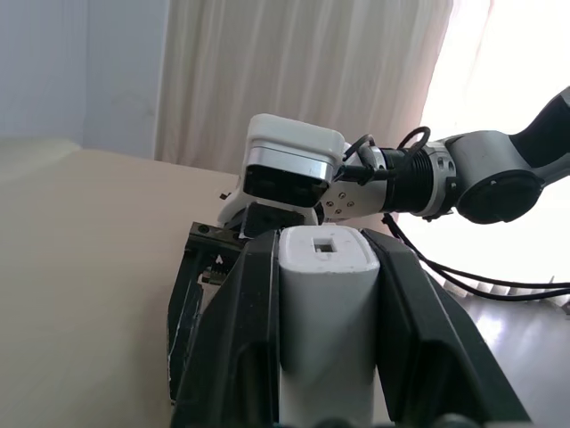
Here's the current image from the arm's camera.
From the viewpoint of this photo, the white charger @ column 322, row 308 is 3 in away.
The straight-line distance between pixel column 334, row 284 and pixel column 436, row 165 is 10 in.
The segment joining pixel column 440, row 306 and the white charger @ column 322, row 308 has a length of 1 in.
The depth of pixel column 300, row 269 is 3 in.
